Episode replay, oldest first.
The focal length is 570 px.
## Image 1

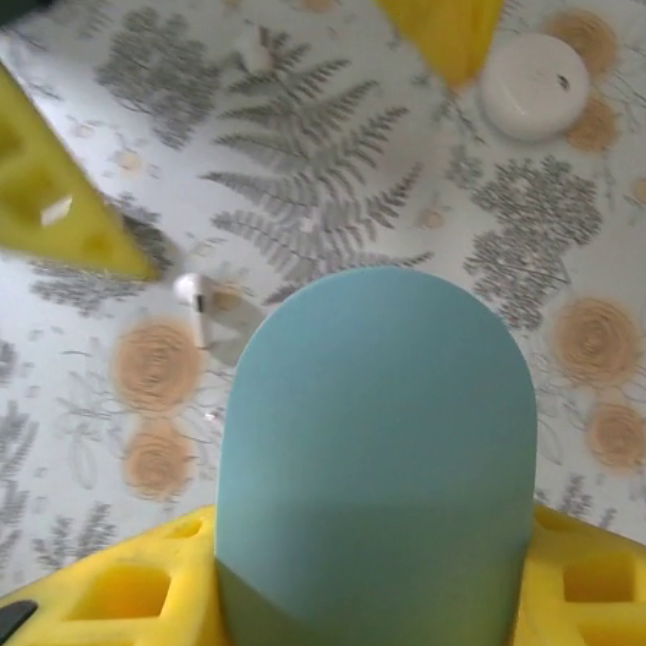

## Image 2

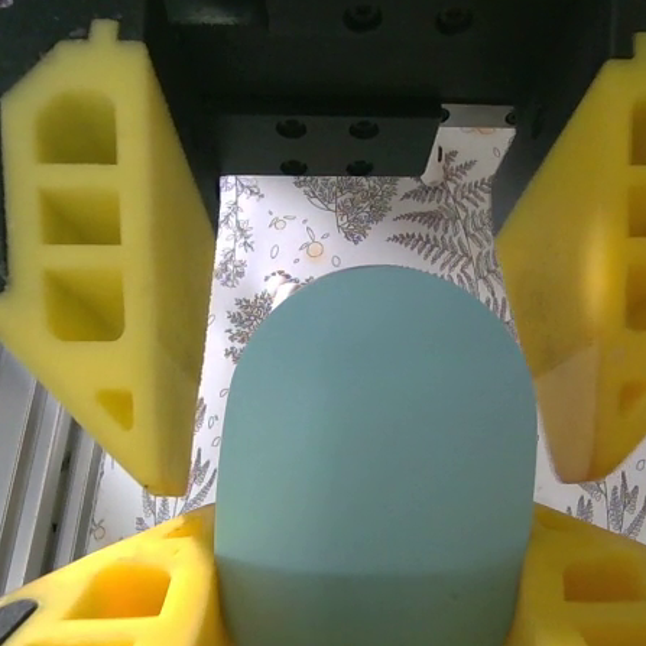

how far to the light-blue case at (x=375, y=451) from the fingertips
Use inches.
about 1.3 inches
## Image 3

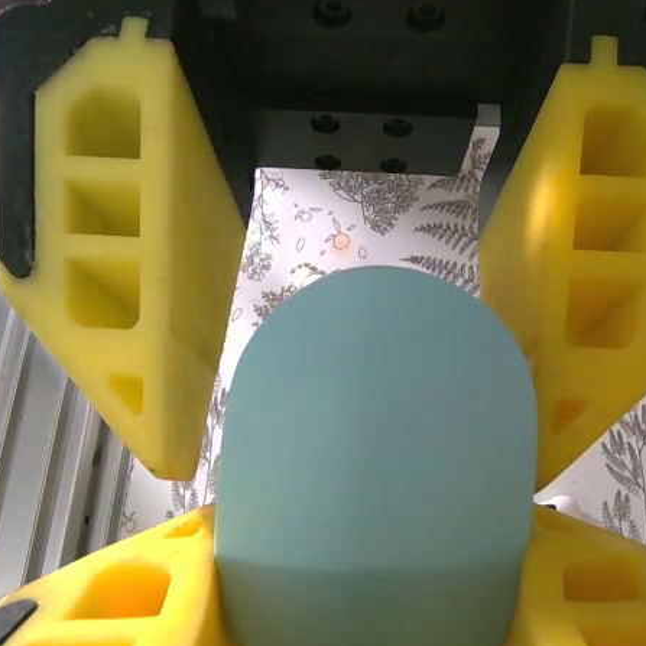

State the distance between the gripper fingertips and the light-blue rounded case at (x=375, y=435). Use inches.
about 1.3 inches
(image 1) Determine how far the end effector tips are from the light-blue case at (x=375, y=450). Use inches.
about 1.3 inches
